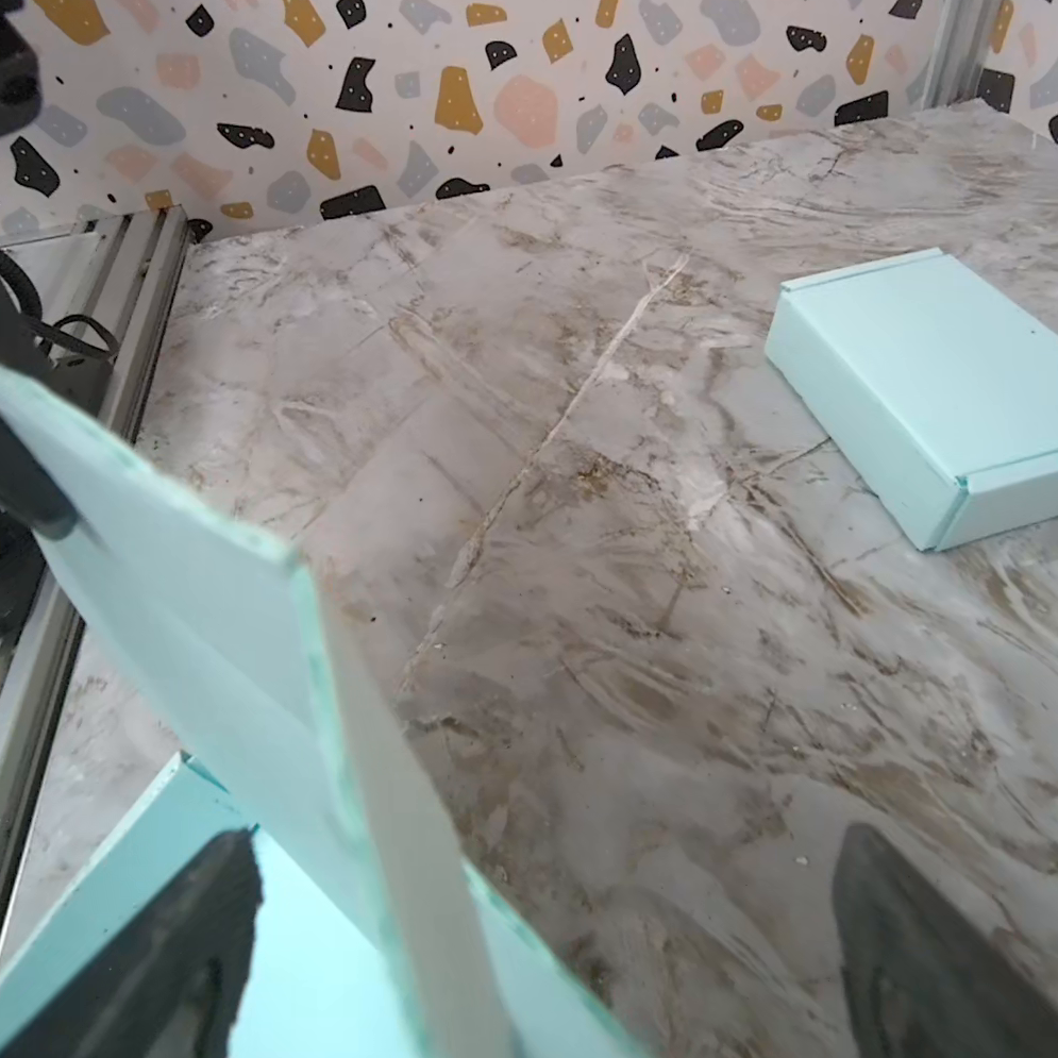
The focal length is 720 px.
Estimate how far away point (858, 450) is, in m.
0.348
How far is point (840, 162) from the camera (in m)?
0.587
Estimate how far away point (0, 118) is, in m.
0.142
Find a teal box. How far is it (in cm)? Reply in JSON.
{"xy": [984, 426], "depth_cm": 31.0}
